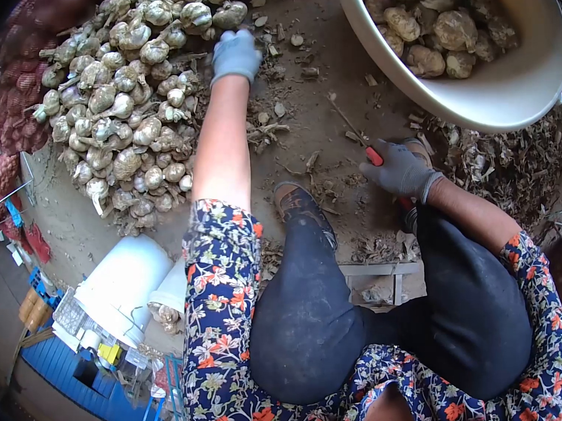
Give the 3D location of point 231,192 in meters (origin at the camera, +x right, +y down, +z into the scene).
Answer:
(-0.057, -0.021, 0.259)

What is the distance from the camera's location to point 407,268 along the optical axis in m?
0.57

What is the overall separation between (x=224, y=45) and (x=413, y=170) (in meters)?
0.35

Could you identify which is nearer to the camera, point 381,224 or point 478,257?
point 478,257

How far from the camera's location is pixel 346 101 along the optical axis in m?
0.40

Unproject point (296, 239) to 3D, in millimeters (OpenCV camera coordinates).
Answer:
(25, 46, 368)

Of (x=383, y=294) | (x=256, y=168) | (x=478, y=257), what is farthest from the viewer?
(x=383, y=294)

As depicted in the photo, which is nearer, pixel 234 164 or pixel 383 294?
pixel 234 164

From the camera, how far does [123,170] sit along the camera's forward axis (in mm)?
398

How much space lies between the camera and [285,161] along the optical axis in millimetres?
499

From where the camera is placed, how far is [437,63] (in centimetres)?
21.9

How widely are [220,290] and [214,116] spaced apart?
0.705 ft

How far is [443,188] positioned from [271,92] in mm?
353

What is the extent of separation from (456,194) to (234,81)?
1.121 ft

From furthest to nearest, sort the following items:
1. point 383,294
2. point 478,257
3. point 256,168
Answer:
point 383,294, point 256,168, point 478,257

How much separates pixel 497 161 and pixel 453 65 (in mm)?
310

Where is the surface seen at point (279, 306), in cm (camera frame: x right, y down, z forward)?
(-0.2, 10.1, 22.5)

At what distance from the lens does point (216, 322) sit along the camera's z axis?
177 millimetres

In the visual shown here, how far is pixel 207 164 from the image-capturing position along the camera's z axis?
0.845 feet

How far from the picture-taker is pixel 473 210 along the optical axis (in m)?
0.22

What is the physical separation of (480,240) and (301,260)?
0.26m

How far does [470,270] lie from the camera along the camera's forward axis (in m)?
0.18

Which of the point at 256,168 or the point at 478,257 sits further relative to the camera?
the point at 256,168
